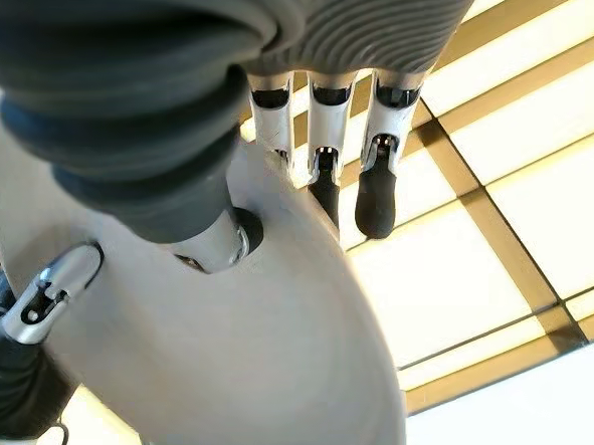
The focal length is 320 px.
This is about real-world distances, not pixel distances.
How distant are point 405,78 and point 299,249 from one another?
0.069m

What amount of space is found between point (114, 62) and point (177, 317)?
155 millimetres

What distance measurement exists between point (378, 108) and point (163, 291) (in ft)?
0.458

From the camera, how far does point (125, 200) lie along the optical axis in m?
0.061

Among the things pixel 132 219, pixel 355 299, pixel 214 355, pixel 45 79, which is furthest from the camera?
pixel 214 355

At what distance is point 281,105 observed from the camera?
0.449 ft

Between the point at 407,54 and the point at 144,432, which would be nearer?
the point at 407,54

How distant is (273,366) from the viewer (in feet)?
0.532

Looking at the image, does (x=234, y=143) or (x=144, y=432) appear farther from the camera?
(x=144, y=432)

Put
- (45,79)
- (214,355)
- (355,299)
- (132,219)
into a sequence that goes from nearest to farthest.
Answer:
(45,79) < (132,219) < (355,299) < (214,355)

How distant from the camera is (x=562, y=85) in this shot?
87.6 cm

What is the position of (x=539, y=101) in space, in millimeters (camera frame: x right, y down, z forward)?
(634, -315, 886)

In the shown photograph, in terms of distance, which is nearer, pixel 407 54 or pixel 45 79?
pixel 45 79

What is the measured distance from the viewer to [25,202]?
167 mm

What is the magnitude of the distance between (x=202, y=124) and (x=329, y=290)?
0.095m

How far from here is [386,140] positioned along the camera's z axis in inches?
5.28

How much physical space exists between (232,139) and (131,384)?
0.189m

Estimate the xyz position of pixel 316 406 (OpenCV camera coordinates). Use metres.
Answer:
(0.010, 0.094, 0.158)

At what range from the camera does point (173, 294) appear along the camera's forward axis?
16.9cm

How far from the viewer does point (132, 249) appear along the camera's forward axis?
164 millimetres

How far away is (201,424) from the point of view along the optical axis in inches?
7.12

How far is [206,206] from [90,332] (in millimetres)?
171

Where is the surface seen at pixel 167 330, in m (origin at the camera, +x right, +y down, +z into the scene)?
(-0.075, 0.062, 0.176)
